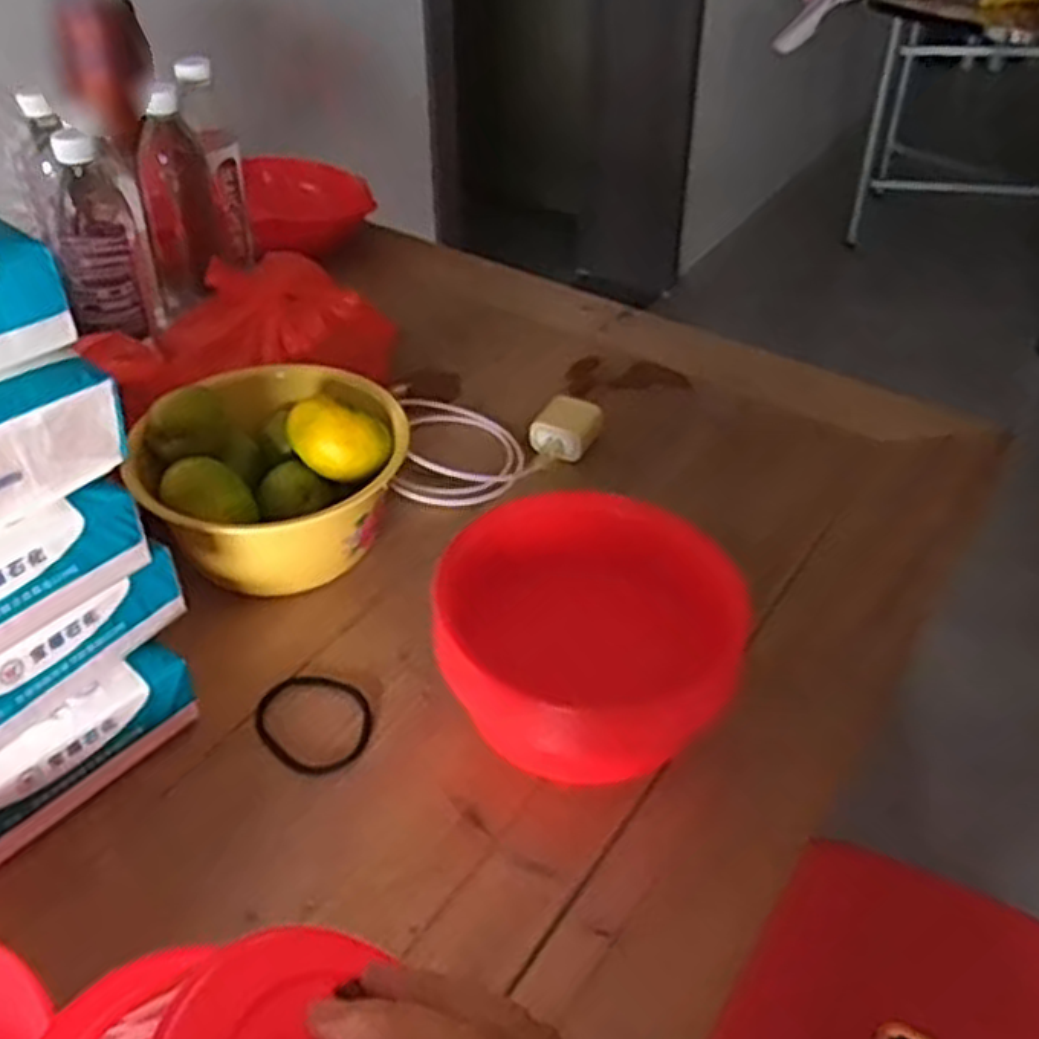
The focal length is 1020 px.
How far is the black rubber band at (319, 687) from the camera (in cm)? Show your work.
Edge pixels: (252, 724), (376, 724)
True size ~ 7.3 cm
Size in the image = 376 - 252 = 124 px
Distance from the camera = focal length * true size / size in the image = 1020 * 7.3 / 124 = 60.0 cm
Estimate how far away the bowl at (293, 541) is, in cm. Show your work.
Edge pixels: (122, 466), (402, 466)
True size ~ 19.1 cm
Size in the image = 402 - 122 = 280 px
Distance from the camera = focal length * true size / size in the image = 1020 * 19.1 / 280 = 69.6 cm
